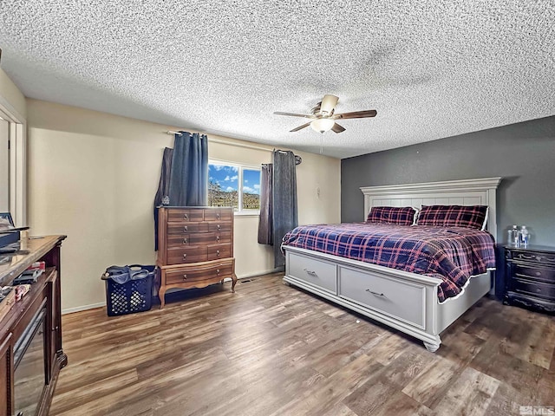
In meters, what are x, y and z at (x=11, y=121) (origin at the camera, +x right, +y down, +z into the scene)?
(-2.43, -0.79, 2.23)

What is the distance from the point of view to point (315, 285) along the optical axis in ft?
10.2

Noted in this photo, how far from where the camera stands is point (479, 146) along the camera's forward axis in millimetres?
3412

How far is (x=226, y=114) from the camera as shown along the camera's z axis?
282 centimetres

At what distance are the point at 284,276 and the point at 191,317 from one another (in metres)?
1.49

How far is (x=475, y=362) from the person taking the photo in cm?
178

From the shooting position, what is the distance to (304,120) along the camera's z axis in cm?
306

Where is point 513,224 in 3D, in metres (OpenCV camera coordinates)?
(3.01, 0.22, 3.11)

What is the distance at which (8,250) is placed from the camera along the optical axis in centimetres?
108

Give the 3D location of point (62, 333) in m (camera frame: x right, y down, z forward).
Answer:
(-1.91, 1.12, 2.18)

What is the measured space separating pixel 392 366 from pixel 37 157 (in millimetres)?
3689

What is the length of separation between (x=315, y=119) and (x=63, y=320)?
10.4 feet

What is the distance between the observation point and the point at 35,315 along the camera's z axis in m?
1.18

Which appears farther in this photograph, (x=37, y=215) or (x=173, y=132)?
(x=173, y=132)

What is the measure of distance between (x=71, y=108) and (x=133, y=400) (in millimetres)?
2833

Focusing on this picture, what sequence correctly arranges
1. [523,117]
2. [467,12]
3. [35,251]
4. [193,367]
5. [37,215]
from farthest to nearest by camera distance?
[523,117]
[37,215]
[193,367]
[467,12]
[35,251]

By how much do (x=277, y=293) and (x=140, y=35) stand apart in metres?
2.89

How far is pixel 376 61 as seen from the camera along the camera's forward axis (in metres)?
1.77

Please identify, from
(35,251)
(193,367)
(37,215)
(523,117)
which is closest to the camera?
(35,251)

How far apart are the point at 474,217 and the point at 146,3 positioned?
3.99 meters

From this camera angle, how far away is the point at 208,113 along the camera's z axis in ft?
9.18

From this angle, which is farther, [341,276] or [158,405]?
[341,276]
